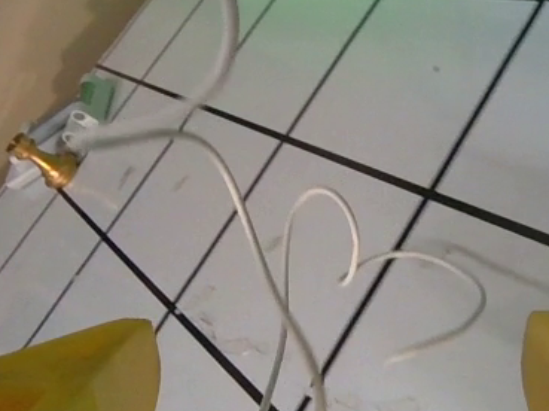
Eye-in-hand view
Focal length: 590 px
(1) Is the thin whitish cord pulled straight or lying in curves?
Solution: It is lying in loose curves.
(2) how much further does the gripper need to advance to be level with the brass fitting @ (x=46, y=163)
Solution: 11.9 inches.
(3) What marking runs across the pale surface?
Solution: Dark crossing lines
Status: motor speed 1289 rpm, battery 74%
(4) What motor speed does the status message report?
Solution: The motor speed is 1289 rpm.
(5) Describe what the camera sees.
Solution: A pale surface marked with dark lines fills most of the view, with a whitish cord or tube looping across it. At the left are a shiny gold-coloured metal piece and some white and green items. Yellow gripper fingers show at the lower left and right edges.
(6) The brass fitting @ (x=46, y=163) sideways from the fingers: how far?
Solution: Left: 8.1 inches.
